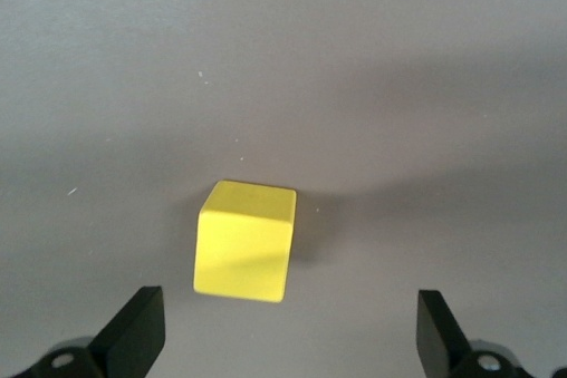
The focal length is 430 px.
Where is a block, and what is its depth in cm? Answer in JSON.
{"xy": [244, 235], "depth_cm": 23.1}
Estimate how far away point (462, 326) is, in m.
0.307
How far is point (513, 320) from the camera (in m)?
0.307
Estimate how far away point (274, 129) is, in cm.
26.5
